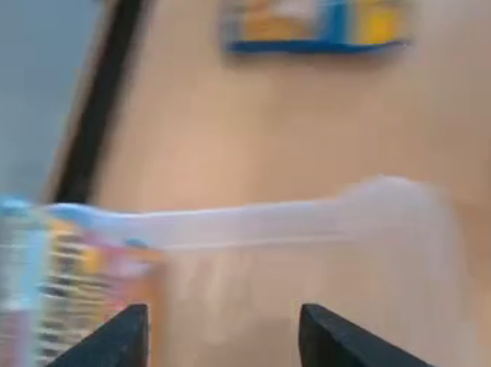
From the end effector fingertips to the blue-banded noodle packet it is 24.8 centimeters.
